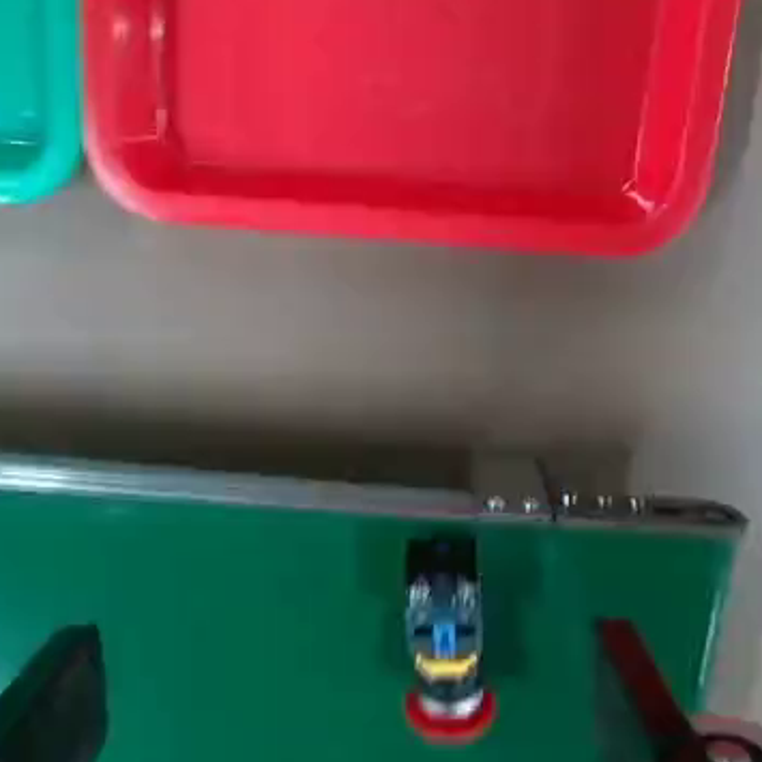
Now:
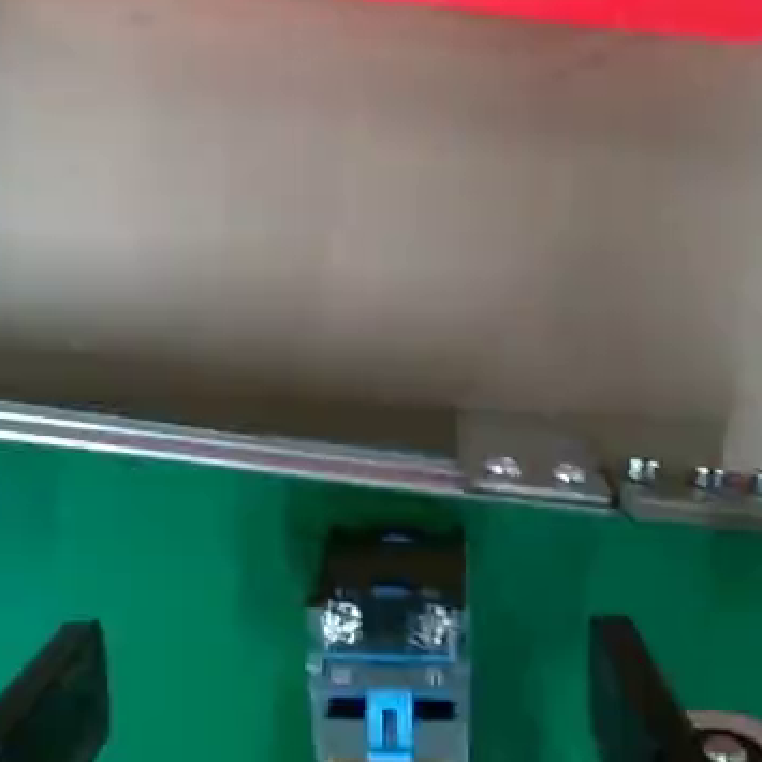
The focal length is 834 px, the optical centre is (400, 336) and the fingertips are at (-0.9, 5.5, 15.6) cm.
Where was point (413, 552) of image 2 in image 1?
[451, 553]
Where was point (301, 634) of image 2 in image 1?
[399, 598]
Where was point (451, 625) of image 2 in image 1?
[471, 590]
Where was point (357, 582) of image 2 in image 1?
[425, 571]
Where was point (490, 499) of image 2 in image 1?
[489, 521]
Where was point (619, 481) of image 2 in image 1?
[557, 507]
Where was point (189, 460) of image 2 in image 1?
[323, 509]
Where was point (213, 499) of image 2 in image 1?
[342, 529]
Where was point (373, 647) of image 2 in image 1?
[435, 604]
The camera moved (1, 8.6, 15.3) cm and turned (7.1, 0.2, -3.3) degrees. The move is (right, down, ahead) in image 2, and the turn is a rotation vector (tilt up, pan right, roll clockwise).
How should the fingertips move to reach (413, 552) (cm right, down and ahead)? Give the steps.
Match in image 1: (451, 553)
Lens distortion: small
Without the rotation = (451, 553) rotated by (-7.1, -0.2, 3.3) degrees = (434, 670)
Parallax in y = 670 − 552 = 118 px
Pixels from centre = 670 − 336 = 334 px
Depth = (focal length × move down − pixels from centre × move ahead) ÷ parallax = (834 × 8.6 − 334 × 15.3) ÷ 118 = (7172.4 − 5110.2) ÷ 118 = 2062.2 ÷ 118 = 17.5 cm
Right of the camera = (x − centre x) × depth ÷ focal length = (413 − 400) × 17.5 ÷ 834 = 0.3 cm
Down from the camera = (y − centre y) × depth ÷ focal length = (552 − 336) × 17.5 ÷ 834 = 4.5 cm
Offset = (right, down, depth) − fingertips = (0.3, 4.5, 17.5) − (-0.9, 5.5, 15.6) = (1.2, -1.0, 1.9) cm
Between the fingers? no
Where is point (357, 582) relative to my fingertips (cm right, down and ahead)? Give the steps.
Match in image 1: (425, 571)
Lens distortion: small
Without the rotation = (425, 571) rotated by (-7.1, -0.2, 3.3) degrees = (406, 688)
Parallax in y = 688 − 582 = 106 px
Pixels from centre = 688 − 336 = 352 px
Depth = (focal length × move down − pixels from centre × move ahead) ÷ parallax = (834 × 8.6 − 352 × 15.3) ÷ 106 = (7172.4 − 5385.6) ÷ 106 = 1786.8 ÷ 106 = 16.9 cm
Right of the camera = (x − centre x) × depth ÷ focal length = (357 − 400) × 16.9 ÷ 834 = -0.9 cm
Down from the camera = (y − centre y) × depth ÷ focal length = (582 − 336) × 16.9 ÷ 834 = 5.0 cm
Offset = (right, down, depth) − fingertips = (-0.9, 5.0, 16.9) − (-0.9, 5.5, 15.6) = (0.0, -0.5, 1.3) cm
Between the fingers? maybe
